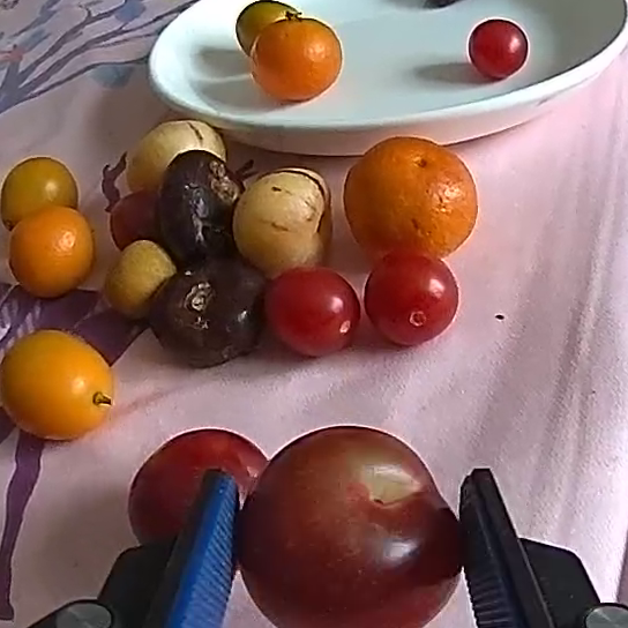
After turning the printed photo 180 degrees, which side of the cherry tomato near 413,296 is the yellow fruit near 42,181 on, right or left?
right
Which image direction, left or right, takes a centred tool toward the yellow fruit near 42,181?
left
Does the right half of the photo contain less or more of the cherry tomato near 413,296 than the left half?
more
